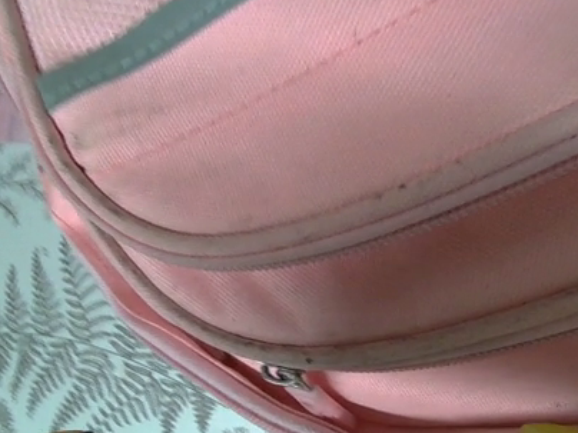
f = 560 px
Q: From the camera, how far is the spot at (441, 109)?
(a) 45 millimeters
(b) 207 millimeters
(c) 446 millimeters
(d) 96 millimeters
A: (d) 96 millimeters
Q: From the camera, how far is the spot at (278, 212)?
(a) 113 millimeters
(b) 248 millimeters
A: (a) 113 millimeters
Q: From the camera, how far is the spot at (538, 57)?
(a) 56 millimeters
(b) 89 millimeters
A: (b) 89 millimeters
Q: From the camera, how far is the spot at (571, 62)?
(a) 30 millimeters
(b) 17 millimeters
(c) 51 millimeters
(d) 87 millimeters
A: (d) 87 millimeters
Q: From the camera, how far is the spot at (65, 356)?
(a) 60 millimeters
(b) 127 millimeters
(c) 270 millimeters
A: (c) 270 millimeters
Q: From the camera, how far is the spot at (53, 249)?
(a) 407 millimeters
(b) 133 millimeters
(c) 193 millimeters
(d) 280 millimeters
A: (d) 280 millimeters
